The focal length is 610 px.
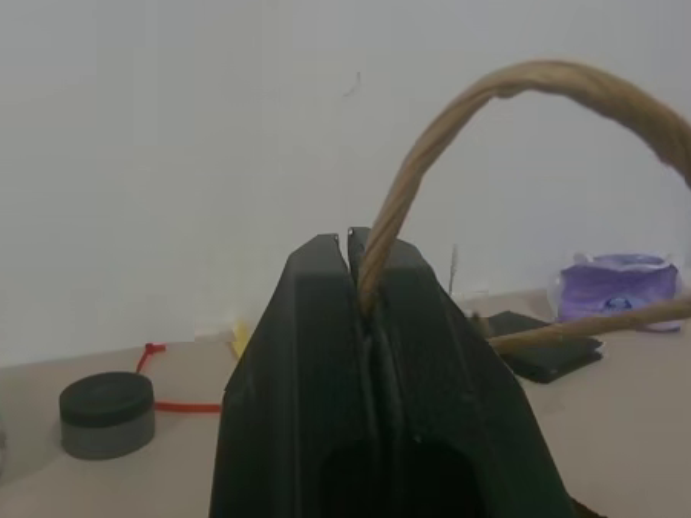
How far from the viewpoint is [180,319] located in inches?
22.91

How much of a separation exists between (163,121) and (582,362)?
436 millimetres

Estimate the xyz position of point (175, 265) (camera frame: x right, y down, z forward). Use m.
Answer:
(-0.164, 0.007, 0.569)

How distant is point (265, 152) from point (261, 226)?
7.4 cm

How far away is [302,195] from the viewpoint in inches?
24.11

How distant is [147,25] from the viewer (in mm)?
515

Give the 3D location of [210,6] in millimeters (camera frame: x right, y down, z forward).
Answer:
(-125, -235, 536)

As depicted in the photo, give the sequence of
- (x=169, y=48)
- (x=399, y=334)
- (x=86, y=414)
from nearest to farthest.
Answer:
(x=399, y=334), (x=86, y=414), (x=169, y=48)

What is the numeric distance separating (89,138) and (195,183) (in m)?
0.104

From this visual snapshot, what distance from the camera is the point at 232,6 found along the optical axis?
54.4 cm

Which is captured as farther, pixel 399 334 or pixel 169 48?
pixel 169 48

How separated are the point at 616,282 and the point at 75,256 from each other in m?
0.548

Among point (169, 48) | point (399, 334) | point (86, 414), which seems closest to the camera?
point (399, 334)

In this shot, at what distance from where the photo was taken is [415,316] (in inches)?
2.69

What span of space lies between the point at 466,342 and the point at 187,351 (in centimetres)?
53.3

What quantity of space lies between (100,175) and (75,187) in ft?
0.079

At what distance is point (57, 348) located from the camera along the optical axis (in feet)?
1.766

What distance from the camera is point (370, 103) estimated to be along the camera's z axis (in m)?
0.627

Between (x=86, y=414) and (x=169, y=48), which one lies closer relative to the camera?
(x=86, y=414)

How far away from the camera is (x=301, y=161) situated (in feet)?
1.985

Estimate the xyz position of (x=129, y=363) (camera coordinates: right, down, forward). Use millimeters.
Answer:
(-197, 96, 539)

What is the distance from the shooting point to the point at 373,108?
24.81 inches
